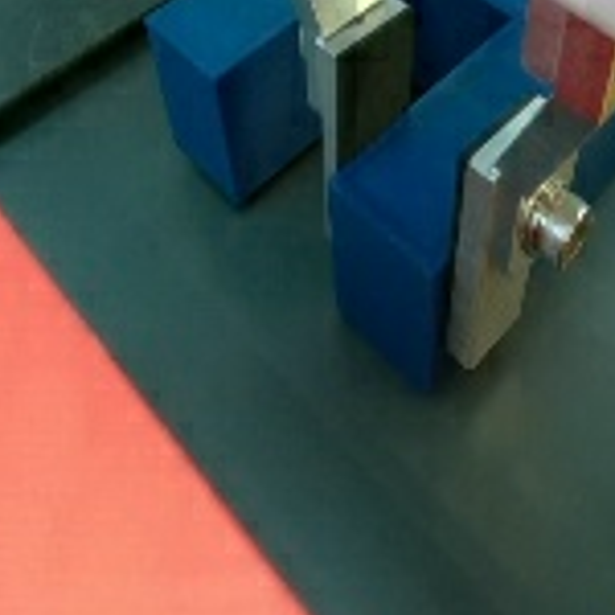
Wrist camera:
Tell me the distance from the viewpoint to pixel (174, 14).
Around 19.1 cm.
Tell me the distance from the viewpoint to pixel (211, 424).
Around 14.9 cm.
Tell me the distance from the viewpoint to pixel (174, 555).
Around 7.2 cm.
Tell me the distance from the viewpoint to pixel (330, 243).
Around 17.4 cm.
